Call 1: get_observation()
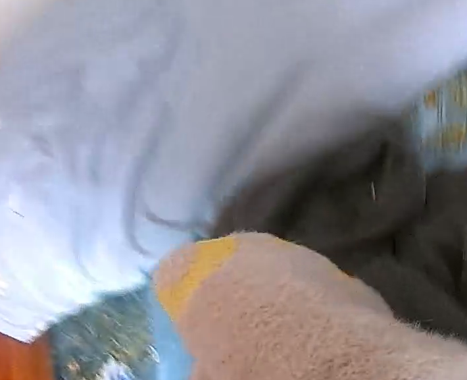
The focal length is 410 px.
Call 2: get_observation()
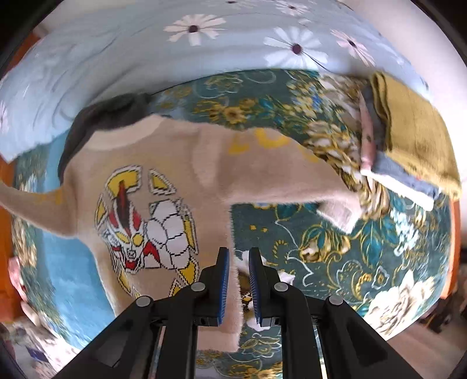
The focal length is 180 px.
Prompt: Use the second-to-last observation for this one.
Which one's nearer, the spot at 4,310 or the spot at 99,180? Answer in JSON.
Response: {"answer": "spot at 99,180"}

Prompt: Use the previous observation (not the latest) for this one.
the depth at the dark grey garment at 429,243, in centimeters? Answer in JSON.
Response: {"answer_cm": 28.1}

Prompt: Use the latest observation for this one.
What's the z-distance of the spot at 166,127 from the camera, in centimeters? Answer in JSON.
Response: {"answer_cm": 27.4}

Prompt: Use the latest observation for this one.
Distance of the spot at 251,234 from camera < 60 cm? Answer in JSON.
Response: {"answer": true}

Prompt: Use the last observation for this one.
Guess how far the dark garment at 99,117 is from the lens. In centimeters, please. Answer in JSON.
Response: {"answer_cm": 27.8}

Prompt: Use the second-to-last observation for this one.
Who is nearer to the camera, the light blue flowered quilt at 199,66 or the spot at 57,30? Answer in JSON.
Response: {"answer": "light blue flowered quilt at 199,66"}

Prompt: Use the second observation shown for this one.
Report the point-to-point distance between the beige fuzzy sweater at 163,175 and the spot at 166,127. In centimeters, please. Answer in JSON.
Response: {"answer_cm": 9.0}

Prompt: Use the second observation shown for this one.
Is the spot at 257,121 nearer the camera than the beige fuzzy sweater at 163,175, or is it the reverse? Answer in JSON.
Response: {"answer": "beige fuzzy sweater at 163,175"}

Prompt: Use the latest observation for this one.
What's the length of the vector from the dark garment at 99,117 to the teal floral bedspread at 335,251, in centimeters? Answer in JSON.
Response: {"answer_cm": 55.9}

